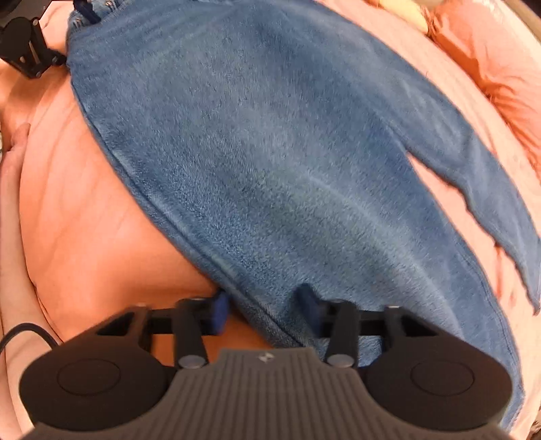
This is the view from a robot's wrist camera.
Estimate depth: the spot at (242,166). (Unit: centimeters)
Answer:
14.3
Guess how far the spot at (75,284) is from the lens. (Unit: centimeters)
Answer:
11.5
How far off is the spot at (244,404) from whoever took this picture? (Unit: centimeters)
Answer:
4.3
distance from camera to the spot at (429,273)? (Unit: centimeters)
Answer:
17.4
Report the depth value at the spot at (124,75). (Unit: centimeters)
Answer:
14.1
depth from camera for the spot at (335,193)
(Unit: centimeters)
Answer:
15.6
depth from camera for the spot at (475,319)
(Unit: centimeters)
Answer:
18.1
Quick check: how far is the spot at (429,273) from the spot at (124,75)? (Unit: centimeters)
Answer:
28.4
